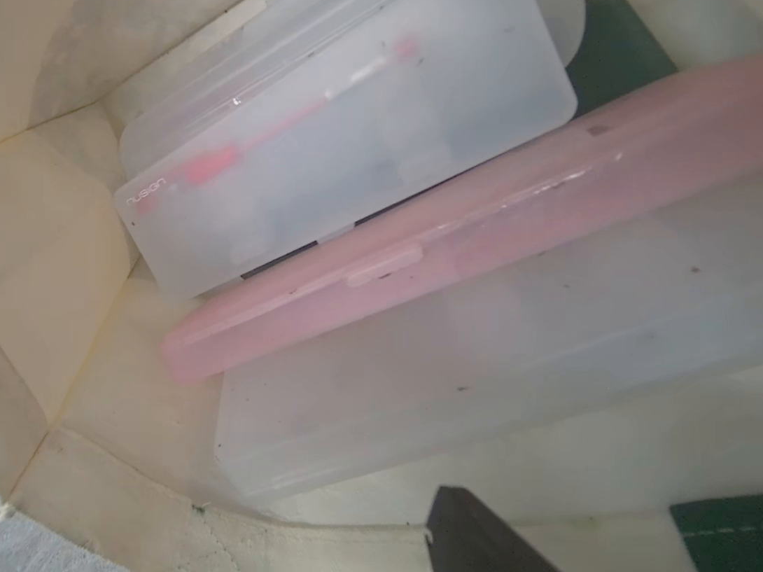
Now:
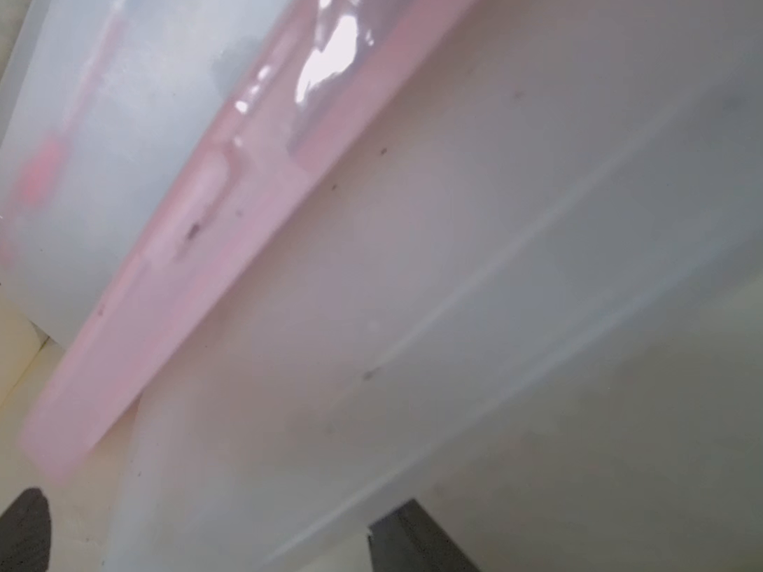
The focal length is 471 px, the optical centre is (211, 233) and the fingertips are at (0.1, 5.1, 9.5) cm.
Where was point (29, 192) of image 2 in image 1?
[190, 173]
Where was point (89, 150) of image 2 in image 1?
[249, 166]
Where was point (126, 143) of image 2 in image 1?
[277, 173]
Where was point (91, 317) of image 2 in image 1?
[277, 292]
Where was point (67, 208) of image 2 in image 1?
[213, 197]
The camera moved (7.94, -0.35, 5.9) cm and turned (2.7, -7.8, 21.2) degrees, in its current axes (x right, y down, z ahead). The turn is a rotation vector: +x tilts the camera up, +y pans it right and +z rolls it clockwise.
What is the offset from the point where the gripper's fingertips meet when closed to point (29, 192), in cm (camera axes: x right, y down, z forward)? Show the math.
In image 1: (190, 173)
Lens distortion: small
Corrected for the turn = (190, 173) rotated by (-2.7, 7.8, -21.2) degrees = (237, 195)
Parallax in x = 237 - 29 = 208 px
Pixels from centre = 237 - 211 = 26 px
Depth = (focal length * move right - pixels from centre * move ahead) / parallax = (471 * 7.94 - 26 * 5.9) / 208 = (3739.74 - 153.4) / 208 = 3586.34 / 208 = 17.2 cm
Right of the camera = (x - centre x) * depth / focal length = (29 - 211) * 17.2 / 471 = -6.6 cm
Down from the camera = (y - centre y) * depth / focal length = (192 - 233) * 17.2 / 471 = -1.5 cm
Offset = (right, down, depth) - fingertips = (-6.6, -1.5, 17.2) - (0.1, 5.1, 9.5) = (-6.7, -6.6, 7.7) cm
If I closed now, would that point be between the fingertips? no
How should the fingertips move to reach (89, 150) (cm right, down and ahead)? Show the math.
In image 1: (249, 166)
Lens distortion: small
Corrected for the turn = (249, 166) rotated by (-2.7, 7.8, -21.2) degrees = (289, 166)
Parallax in x = 289 - 89 = 200 px
Pixels from centre = 289 - 211 = 78 px
Depth = (focal length * move right - pixels from centre * move ahead) / parallax = (471 * 7.94 - 78 * 5.9) / 200 = (3739.74 - 460.2) / 200 = 3279.54 / 200 = 16.4 cm
Right of the camera: about -4.2 cm
Down from the camera: about -2.7 cm
Offset = (right, down, depth) - fingertips = (-4.2, -2.7, 16.4) - (0.1, 5.1, 9.5) = (-4.3, -7.8, 6.9) cm
If I closed now, would that point be between the fingertips? no
